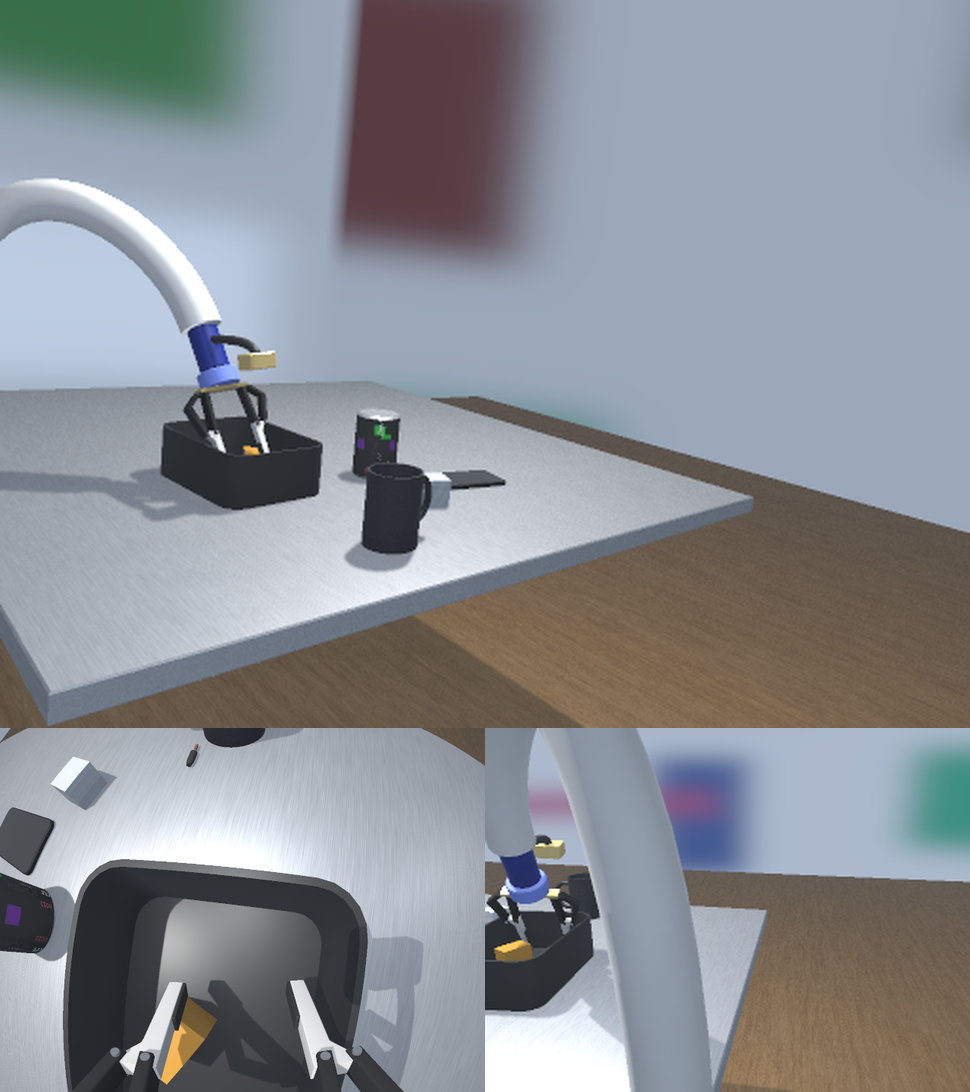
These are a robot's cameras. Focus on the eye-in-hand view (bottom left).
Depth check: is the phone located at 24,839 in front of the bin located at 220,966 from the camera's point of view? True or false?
false
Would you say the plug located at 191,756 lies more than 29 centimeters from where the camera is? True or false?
false
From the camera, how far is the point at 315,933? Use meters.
0.185
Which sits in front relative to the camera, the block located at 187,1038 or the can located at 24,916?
block
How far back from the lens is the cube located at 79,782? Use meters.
0.195
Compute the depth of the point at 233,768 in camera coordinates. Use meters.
0.222
